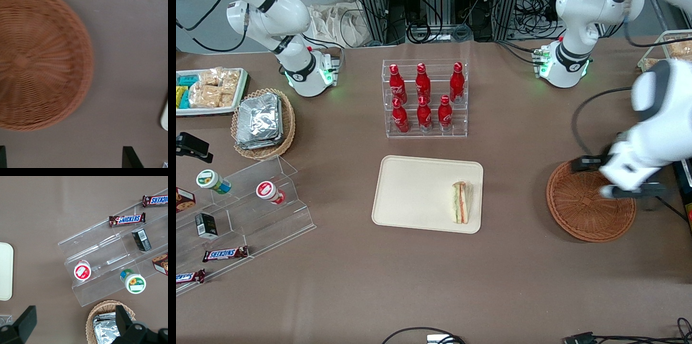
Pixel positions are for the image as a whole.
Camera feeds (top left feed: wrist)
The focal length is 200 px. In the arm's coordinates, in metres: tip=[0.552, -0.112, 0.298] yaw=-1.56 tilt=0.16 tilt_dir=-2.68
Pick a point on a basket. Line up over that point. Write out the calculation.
Basket: pixel (18, 55)
Going straight down, the gripper lands at: (64, 70)
Error right in the image ≈ -0.096 m
Error up in the image ≈ 0.036 m
Image right, in the arm's axes = (cos(yaw), sin(yaw)) = (cos(-1.56), sin(-1.56)) = (0.011, -1.000)
Image up, in the arm's axes = (-sin(yaw), cos(yaw)) = (1.000, 0.011)
Move = error right × image right + error up × image up = -0.096 × (0.011, -1.000) + 0.036 × (1.000, 0.011) = (0.035, 0.096) m
Target = tip + move = (0.552, -0.112) + (0.035, 0.096) = (0.587, -0.016) m
Distance to move = √(0.035² + 0.096²) = 0.102 m
Lined up before moving (within 0.02 m)? 0.102 ≥ 0.02, so no
